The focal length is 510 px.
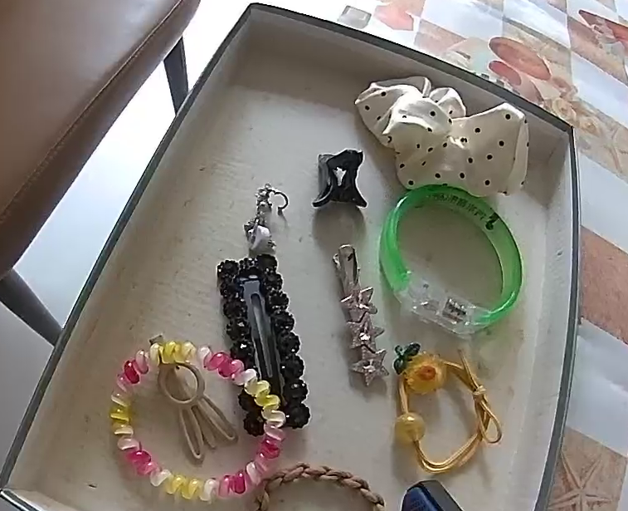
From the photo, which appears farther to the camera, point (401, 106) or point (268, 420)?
point (401, 106)

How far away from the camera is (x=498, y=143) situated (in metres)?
0.238

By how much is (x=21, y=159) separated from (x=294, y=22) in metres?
0.272

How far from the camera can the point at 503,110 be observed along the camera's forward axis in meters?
0.231

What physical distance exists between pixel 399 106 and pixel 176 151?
0.114 m

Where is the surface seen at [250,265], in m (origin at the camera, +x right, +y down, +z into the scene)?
(-0.029, 0.005, 0.235)

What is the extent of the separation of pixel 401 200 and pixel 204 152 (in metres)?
0.104

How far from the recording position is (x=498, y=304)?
245 millimetres

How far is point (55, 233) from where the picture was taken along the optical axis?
83.2 cm

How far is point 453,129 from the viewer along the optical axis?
0.249m

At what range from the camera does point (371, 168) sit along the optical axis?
10.86 inches

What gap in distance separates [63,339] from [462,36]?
0.346 metres

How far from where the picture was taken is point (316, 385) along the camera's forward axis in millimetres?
218

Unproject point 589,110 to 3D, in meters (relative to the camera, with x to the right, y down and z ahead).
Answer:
(0.222, -0.119, 0.354)

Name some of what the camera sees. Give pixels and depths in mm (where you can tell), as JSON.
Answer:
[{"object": "pink-yellow spiral tie", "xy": [193, 422]}, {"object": "shallow grey-rimmed tray", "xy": [562, 267], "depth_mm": 252}]

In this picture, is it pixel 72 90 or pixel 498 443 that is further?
pixel 72 90

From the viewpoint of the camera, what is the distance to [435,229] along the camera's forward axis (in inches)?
10.46

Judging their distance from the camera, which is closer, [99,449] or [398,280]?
[99,449]
